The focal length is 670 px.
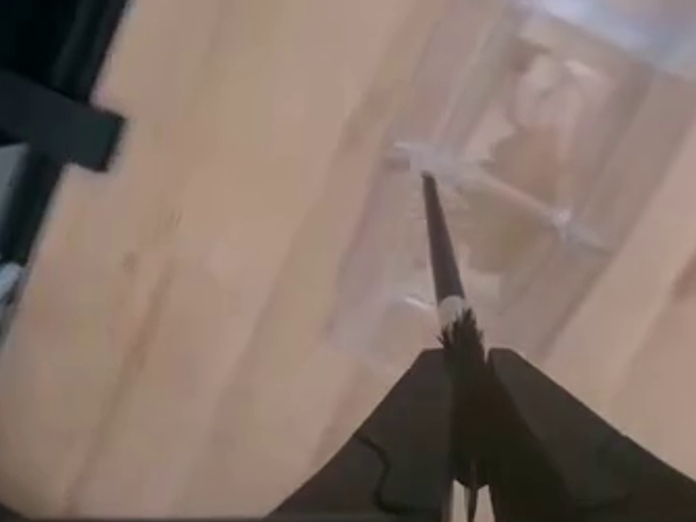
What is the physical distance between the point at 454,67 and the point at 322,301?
10.4cm

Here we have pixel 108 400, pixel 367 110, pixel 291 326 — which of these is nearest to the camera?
pixel 367 110

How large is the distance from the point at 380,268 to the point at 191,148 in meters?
0.091

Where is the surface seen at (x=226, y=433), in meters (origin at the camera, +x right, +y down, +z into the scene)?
(-0.051, 0.074, 0.293)

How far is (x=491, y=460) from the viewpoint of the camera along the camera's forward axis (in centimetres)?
9.2

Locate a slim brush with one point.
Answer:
(442, 262)

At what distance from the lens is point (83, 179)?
293 millimetres

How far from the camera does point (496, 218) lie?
25.1 centimetres

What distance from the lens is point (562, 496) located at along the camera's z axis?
0.215 ft

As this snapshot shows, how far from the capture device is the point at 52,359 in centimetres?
31.0

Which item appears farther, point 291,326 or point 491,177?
point 291,326

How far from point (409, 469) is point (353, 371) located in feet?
0.688

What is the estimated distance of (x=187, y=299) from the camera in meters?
0.289

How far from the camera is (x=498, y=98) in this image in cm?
24.5

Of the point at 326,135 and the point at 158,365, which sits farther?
the point at 158,365

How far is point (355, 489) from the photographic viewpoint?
0.203ft

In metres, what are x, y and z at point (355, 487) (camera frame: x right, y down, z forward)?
(0.001, 0.021, 0.062)

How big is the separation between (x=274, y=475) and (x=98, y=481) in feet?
0.277
